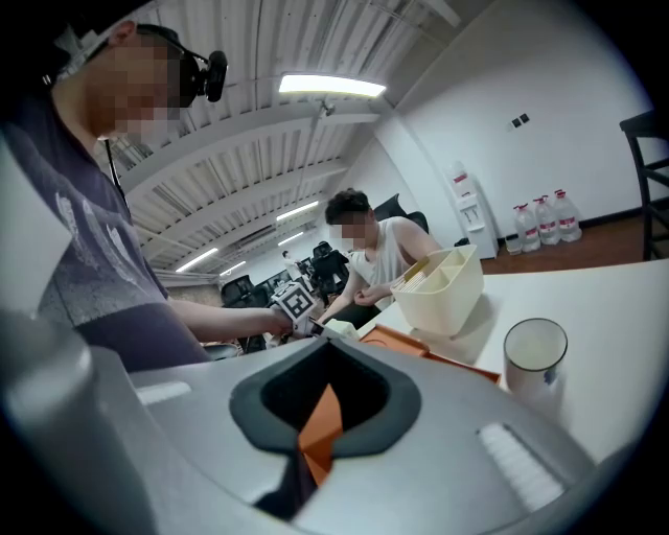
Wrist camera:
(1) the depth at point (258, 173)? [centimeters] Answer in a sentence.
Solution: In camera coordinates, point (258, 173) has a depth of 244.3 centimeters.
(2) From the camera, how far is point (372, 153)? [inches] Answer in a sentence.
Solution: Seen from the camera, point (372, 153) lies at a depth of 97.2 inches.
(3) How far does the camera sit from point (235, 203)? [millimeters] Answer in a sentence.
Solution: The z-distance from the camera to point (235, 203) is 2501 millimeters.
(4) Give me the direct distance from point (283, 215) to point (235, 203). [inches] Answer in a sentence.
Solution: Point (283, 215) and point (235, 203) are 55.3 inches apart.
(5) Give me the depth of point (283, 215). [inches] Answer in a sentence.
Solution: From the viewpoint of this photo, point (283, 215) is 149.8 inches away.
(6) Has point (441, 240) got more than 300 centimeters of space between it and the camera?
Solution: no
